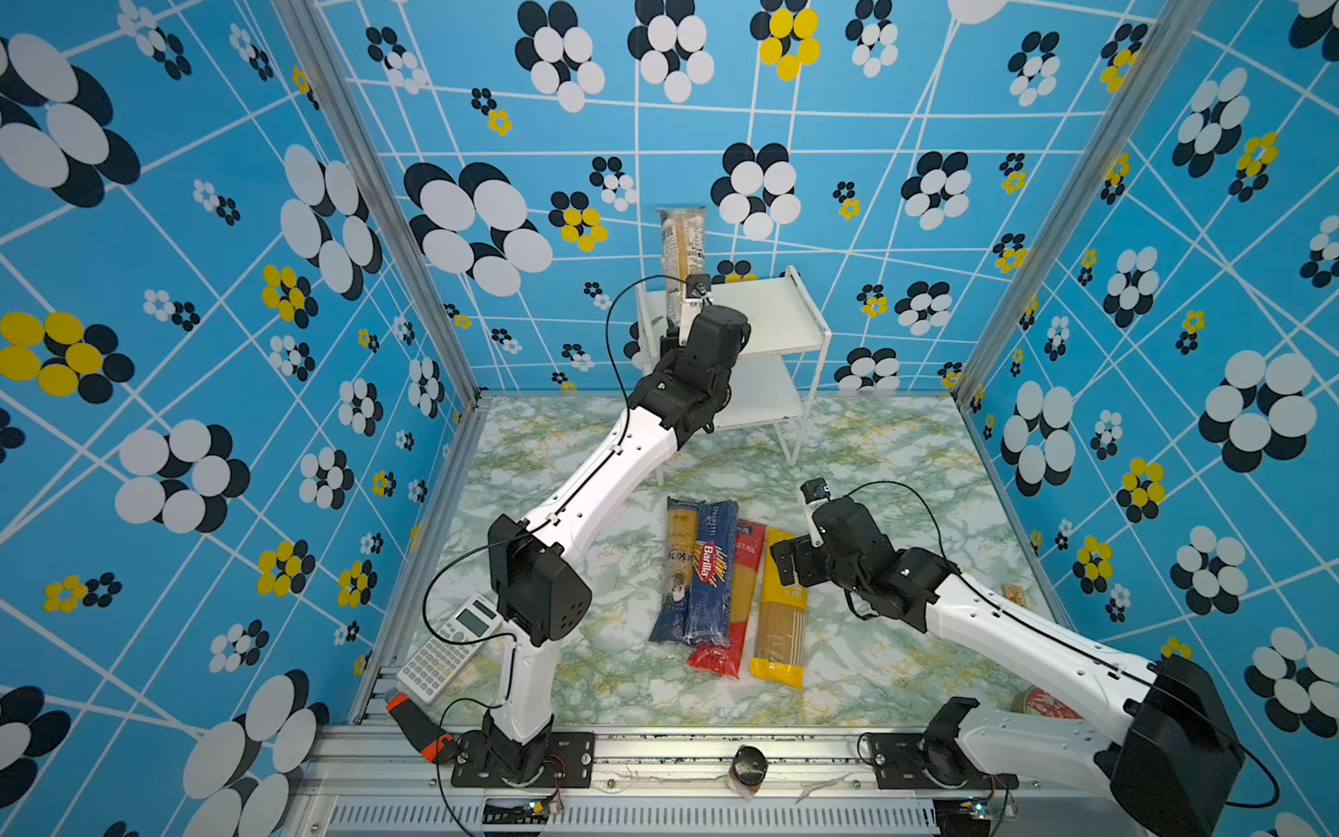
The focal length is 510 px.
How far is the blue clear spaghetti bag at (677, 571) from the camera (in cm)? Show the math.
Real span ~ 27.1 cm
Edges: (668, 643), (686, 499)
Span in pixels = sqrt((686 - 668)**2 + (643 - 499)**2) = 145 px
Distance from the camera = focal length * real span / span in pixels = 510 * 27.1 / 145 = 95.3 cm
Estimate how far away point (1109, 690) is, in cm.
42.9
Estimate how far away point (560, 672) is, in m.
0.838
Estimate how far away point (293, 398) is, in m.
0.723
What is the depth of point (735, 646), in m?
0.837
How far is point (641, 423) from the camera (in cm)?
55.7
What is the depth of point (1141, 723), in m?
0.402
